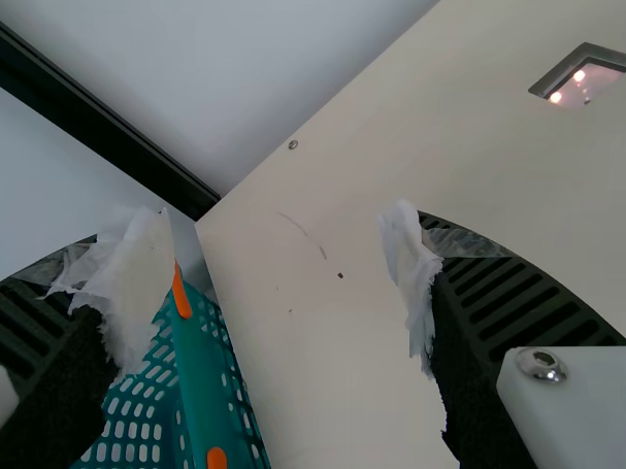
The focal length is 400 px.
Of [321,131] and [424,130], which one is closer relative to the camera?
[424,130]

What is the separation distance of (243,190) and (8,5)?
0.300 meters

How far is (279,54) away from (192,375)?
1.299 ft

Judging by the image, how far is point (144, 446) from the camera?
388 mm

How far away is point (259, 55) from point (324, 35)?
9.1 centimetres

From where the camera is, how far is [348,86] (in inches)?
19.97

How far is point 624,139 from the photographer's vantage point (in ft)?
0.976

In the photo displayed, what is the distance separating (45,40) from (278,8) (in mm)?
257

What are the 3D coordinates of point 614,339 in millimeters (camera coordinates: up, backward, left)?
(-19, -73, -54)

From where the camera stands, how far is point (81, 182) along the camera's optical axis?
50.7 cm

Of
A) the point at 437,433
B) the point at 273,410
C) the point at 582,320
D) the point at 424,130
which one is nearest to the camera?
the point at 582,320

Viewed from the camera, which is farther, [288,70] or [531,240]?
[288,70]

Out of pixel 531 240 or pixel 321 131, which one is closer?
pixel 531 240

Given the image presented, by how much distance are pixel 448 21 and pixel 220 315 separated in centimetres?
43.0

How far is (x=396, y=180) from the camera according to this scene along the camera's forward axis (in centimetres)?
39.5

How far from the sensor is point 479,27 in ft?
1.422

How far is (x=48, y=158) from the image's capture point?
1.552 feet

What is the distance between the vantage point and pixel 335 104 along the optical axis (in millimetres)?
504

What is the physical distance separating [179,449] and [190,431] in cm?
14.5

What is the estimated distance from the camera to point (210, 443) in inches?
11.13

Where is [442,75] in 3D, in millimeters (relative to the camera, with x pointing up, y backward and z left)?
(171, -428, -140)

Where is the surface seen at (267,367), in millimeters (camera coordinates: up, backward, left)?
(-122, -371, 42)

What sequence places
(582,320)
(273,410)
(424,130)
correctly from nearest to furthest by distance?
(582,320)
(273,410)
(424,130)
